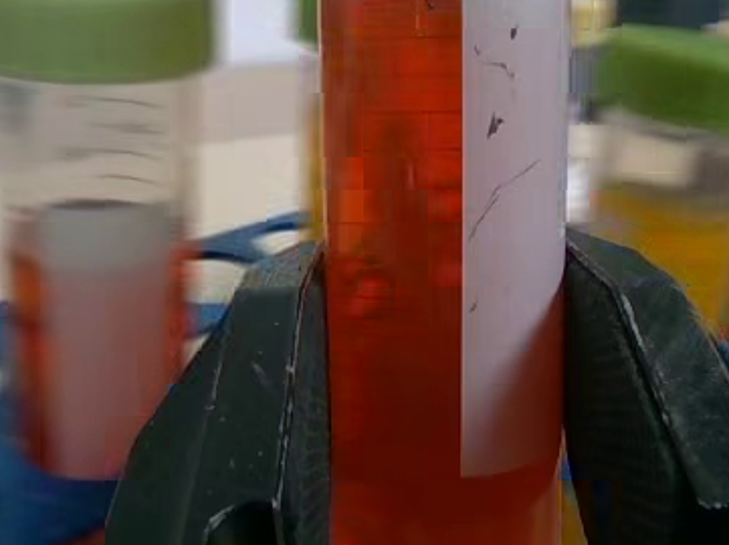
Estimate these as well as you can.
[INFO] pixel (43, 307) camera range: 11.7 cm.
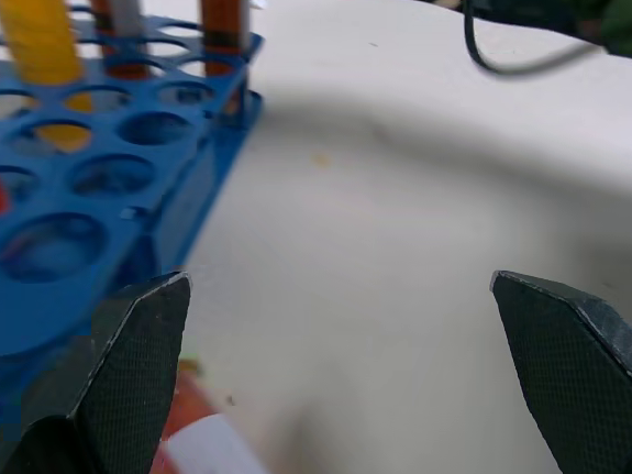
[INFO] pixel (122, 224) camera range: 12.6 cm.
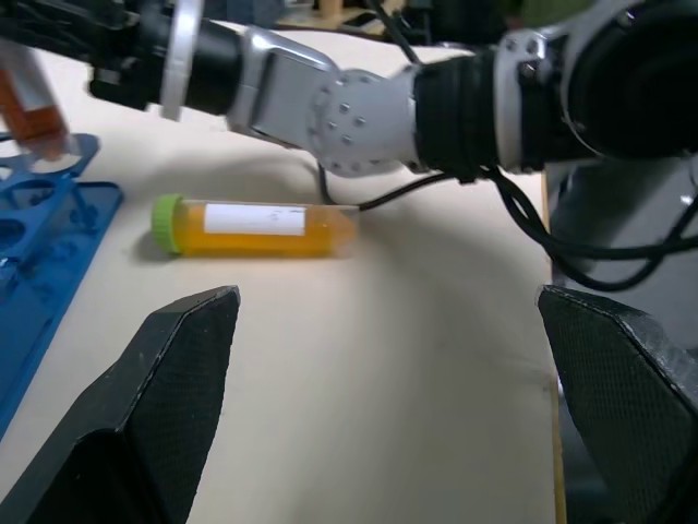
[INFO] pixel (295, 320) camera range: 22.5 cm.
